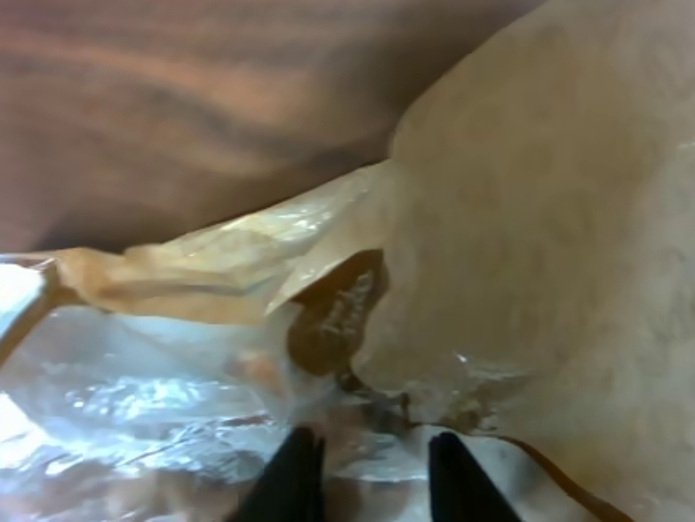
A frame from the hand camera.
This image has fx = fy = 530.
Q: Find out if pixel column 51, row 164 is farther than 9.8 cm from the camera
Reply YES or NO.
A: YES
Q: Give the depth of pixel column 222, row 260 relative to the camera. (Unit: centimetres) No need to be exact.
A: The depth is 11 cm.
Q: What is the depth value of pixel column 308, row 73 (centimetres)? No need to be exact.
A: Depth: 10 cm.
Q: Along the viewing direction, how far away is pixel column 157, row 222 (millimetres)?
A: 123 mm or so.
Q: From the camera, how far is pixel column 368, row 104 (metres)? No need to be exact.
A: It's roughly 0.10 m from the lens.
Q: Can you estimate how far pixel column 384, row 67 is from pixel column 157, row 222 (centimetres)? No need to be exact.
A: Roughly 6 cm in a straight line.
